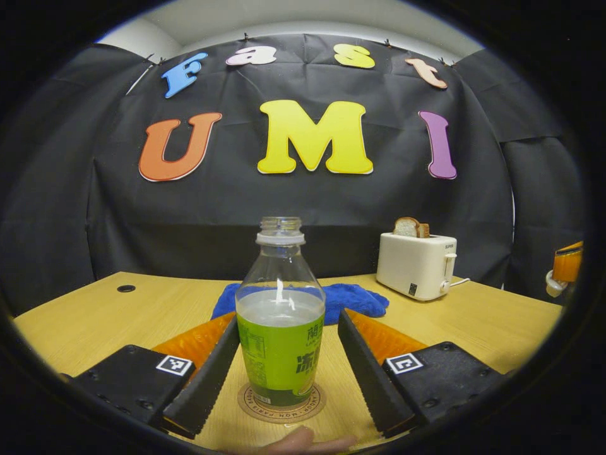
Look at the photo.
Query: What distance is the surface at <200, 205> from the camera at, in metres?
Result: approximately 0.461 metres
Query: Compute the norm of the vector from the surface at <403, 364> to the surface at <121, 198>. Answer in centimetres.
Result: approximately 73.1 centimetres
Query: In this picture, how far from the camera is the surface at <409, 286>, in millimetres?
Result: approximately 380 millimetres
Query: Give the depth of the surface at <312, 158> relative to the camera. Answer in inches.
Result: approximately 19.7 inches
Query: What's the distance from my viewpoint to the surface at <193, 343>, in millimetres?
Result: approximately 87 millimetres
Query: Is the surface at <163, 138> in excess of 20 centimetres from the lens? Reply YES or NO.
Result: YES
